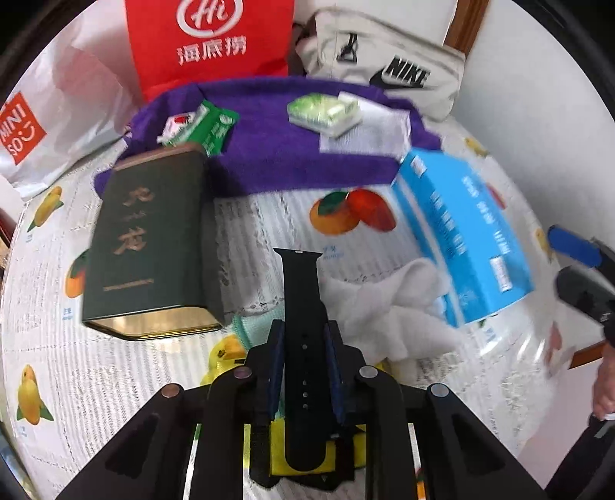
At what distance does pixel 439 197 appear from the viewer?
0.157 metres

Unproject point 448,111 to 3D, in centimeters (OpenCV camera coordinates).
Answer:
(30.1, -32.4, 34.2)

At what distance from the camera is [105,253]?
0.094 m

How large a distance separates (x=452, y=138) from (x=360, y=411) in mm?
471

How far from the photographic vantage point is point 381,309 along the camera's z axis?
0.407ft

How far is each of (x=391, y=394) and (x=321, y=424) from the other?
0.049 metres

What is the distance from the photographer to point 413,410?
63 millimetres

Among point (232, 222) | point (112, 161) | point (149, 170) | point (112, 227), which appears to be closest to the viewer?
point (112, 227)

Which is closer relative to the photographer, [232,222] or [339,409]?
[339,409]

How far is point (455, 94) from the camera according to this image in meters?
0.308

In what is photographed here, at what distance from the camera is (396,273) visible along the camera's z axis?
0.428ft

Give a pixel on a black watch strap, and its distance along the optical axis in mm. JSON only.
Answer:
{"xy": [302, 292], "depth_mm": 134}

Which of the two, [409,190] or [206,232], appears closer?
[206,232]

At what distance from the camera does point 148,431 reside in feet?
0.152

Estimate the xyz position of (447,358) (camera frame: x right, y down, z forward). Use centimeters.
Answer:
(11.6, 7.3, 15.4)

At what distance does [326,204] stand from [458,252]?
0.391 ft

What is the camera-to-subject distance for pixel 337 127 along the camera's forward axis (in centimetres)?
22.3

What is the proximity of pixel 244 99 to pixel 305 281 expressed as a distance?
29.5 cm
